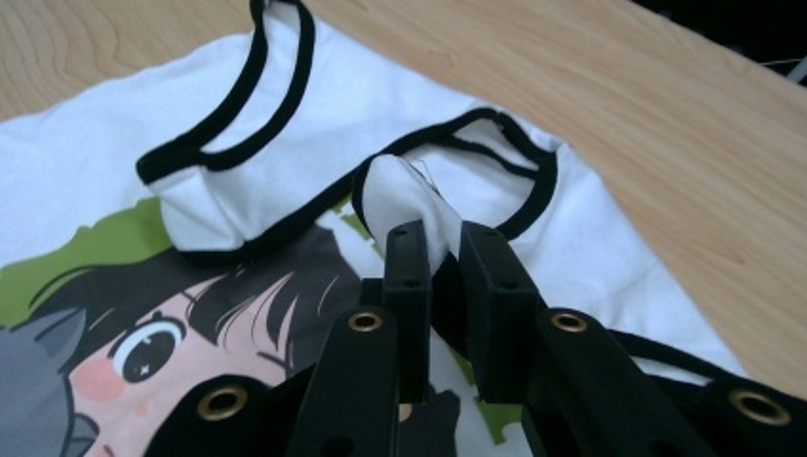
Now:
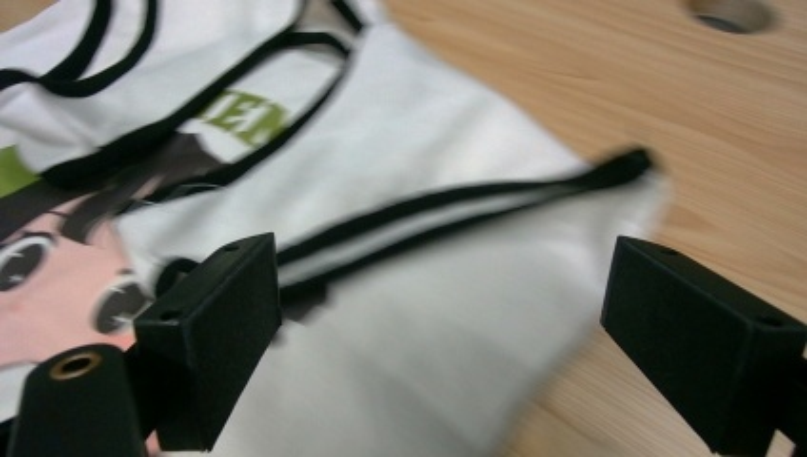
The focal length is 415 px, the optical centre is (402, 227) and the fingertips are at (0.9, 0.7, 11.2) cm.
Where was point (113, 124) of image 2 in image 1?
[256, 204]
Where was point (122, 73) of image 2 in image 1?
[267, 142]
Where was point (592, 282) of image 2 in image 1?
out of view
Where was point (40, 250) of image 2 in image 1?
[170, 340]
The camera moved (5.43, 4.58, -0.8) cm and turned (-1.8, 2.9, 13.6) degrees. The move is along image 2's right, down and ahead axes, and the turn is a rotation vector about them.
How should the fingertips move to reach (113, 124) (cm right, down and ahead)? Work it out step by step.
Match in image 1: (256, 204)
Lens distortion: small
Corrected for the turn = (256, 204) rotated by (1.8, -2.9, -13.6) degrees = (229, 229)
Shift in x = 229 - 113 = 116 px
Pixels from centre = 229 - 402 = -173 px
Depth = (focal length × move right - pixels from centre × move ahead) / shift = (415 × 5.43 - (-173) × (-0.8)) / 116 = (2253.45 - 138.4) / 116 = 2115.05 / 116 = 18.2 cm
Right of the camera ≈ -12.8 cm
Down from the camera ≈ -4.6 cm
Offset = (right, down, depth) - fingertips = (-12.8, -4.6, 18.2) - (0.9, 0.7, 11.2) = (-13.7, -5.3, 7.0) cm
Between the fingers? no
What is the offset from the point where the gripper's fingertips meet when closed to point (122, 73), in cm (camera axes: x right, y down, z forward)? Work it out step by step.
Match in image 1: (267, 142)
Lens distortion: small
Corrected for the turn = (267, 142) rotated by (1.8, -2.9, -13.6) degrees = (224, 164)
Shift in x = 224 - 122 = 102 px
Pixels from centre = 224 - 402 = -178 px
Depth = (focal length × move right - pixels from centre × move ahead) / shift = (415 × 5.43 - (-178) × (-0.8)) / 102 = (2253.45 - 142.4) / 102 = 2111.05 / 102 = 20.7 cm
Right of the camera ≈ -14.1 cm
Down from the camera ≈ -7.8 cm
Offset = (right, down, depth) - fingertips = (-14.1, -7.8, 20.7) - (0.9, 0.7, 11.2) = (-15.0, -8.5, 9.5) cm
Between the fingers? no
